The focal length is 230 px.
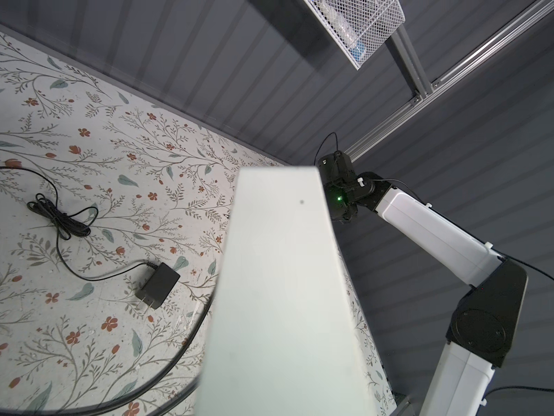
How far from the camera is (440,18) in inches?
22.86

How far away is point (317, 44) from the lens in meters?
0.557

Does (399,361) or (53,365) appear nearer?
(53,365)

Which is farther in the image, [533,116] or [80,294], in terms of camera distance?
[533,116]

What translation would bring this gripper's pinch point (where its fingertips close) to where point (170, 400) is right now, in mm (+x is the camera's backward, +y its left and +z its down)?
(-203, 135, 180)

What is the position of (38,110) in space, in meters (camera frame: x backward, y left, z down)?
(-0.353, 0.366, -0.140)

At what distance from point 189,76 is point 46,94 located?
0.270m

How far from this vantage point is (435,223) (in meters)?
0.388

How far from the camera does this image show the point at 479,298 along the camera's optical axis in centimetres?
33.3

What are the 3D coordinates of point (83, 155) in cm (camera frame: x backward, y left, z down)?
(-36.6, 30.8, -7.8)

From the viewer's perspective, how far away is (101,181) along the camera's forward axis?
1.207 ft

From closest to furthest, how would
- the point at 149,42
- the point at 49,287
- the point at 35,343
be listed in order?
the point at 35,343 < the point at 49,287 < the point at 149,42

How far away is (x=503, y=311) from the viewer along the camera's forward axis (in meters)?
0.318

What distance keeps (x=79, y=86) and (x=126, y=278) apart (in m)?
0.344

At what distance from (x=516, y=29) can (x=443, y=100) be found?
8.05 inches

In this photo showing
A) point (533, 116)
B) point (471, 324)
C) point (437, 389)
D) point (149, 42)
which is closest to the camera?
point (471, 324)

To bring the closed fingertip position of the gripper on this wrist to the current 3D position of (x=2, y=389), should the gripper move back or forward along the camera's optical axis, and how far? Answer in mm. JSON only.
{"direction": "forward", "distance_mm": 121}

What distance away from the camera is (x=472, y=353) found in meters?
0.340

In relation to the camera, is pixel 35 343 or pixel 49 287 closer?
pixel 35 343

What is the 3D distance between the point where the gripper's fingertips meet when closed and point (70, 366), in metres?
0.295

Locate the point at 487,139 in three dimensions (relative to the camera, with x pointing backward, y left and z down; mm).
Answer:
(-641, -572, -173)

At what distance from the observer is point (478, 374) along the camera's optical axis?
0.335m

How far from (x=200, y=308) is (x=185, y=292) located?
0.118 ft

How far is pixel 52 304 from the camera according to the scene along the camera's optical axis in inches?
10.41

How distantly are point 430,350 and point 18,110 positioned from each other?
989 millimetres

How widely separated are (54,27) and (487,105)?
3.334 ft

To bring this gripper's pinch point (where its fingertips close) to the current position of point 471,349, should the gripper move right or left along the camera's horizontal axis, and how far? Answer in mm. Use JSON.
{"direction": "right", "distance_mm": 281}
